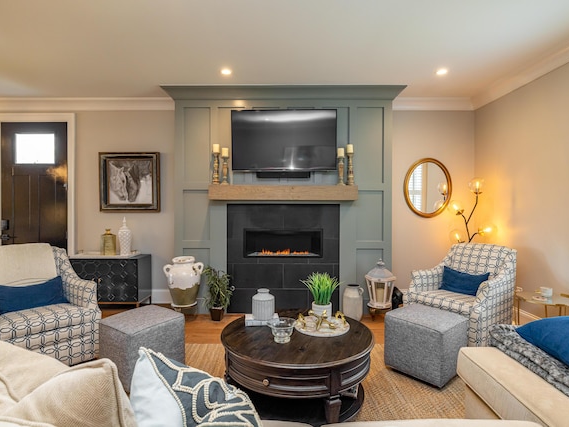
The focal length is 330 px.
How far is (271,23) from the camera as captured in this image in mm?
2547

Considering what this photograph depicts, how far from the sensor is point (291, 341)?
201cm

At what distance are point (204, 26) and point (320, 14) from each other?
3.00 ft

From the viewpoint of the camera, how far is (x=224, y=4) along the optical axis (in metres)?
2.30

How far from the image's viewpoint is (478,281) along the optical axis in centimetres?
304

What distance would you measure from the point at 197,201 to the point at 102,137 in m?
1.69

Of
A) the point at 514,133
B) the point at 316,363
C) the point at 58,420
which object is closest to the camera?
the point at 58,420

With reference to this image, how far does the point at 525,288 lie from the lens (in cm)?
345

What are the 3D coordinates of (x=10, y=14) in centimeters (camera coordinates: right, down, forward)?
(-204, -148, 245)

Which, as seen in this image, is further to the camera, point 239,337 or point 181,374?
point 239,337

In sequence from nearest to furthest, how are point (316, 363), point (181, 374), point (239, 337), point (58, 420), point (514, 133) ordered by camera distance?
point (58, 420), point (181, 374), point (316, 363), point (239, 337), point (514, 133)

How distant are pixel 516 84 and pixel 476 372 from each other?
3320 mm

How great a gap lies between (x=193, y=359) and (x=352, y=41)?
119 inches

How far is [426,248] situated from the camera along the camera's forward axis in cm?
435

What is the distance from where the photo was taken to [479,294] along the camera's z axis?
9.00ft

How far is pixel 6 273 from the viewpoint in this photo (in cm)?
261

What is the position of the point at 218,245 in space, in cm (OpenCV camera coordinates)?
(-80, 39, 396)

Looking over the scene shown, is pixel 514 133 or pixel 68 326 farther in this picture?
pixel 514 133

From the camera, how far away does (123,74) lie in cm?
355

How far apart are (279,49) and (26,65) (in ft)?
8.54

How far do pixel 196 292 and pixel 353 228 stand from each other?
2.00 metres

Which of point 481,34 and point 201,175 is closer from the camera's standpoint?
point 481,34

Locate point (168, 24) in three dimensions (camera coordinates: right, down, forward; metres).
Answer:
(-0.91, -1.48, 2.56)
